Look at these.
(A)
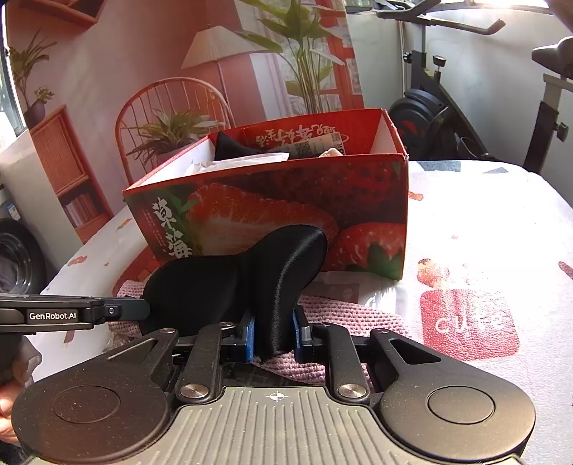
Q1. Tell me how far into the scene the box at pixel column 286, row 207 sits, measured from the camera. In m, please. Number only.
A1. 0.229

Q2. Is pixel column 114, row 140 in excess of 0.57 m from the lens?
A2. Yes.

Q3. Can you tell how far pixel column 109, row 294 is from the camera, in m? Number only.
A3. 0.352

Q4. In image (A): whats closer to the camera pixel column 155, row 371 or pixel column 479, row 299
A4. pixel column 155, row 371

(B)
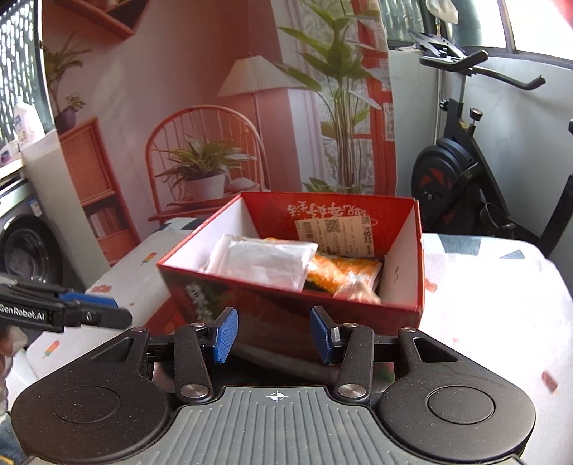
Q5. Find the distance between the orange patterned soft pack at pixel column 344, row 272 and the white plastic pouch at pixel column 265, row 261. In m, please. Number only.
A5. 0.117

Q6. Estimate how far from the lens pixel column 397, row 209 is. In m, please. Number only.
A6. 0.375

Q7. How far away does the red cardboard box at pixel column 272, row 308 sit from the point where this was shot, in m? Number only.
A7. 0.263

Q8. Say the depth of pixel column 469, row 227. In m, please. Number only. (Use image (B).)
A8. 0.879

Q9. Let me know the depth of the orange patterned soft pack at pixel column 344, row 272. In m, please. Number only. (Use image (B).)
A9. 0.375

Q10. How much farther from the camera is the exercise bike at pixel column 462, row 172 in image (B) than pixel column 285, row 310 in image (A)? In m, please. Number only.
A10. 0.674

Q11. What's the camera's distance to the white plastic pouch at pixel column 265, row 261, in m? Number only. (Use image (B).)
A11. 0.345

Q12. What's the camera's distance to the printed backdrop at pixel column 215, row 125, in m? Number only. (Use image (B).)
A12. 0.804

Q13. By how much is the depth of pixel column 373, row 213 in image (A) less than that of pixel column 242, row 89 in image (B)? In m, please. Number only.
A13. 0.543

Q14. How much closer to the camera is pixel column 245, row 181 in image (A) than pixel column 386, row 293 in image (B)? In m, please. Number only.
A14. 0.096

